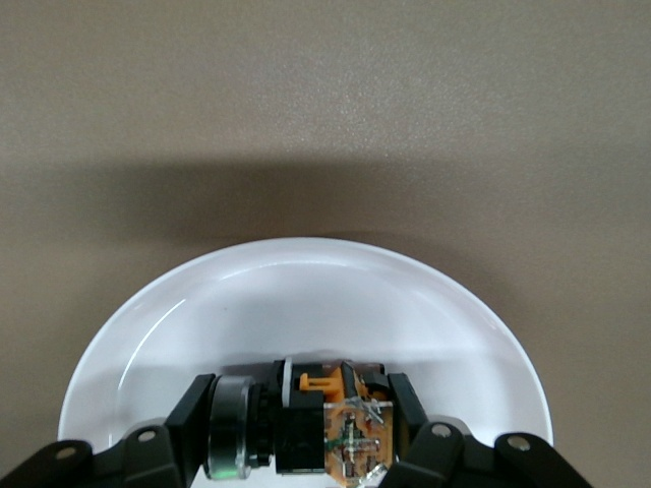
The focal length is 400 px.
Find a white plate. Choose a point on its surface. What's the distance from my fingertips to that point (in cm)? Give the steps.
Where the fingertips would meet: at (301, 388), depth: about 16.4 cm
White plate: at (303, 299), depth: about 14.8 cm
Forward = object depth - fingertip depth = 14.8 - 16.4 = -1.6 cm
Right of the fingertips: about 0.2 cm
Down from the fingertips: about -4.0 cm
Distance = sqrt(forward^2 + right^2 + down^2) = sqrt((-1.6)^2 + 0.2^2 + (-4.0)^2) = 4.3 cm
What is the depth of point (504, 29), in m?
0.133
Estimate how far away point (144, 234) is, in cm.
14.7
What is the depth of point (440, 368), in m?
0.156
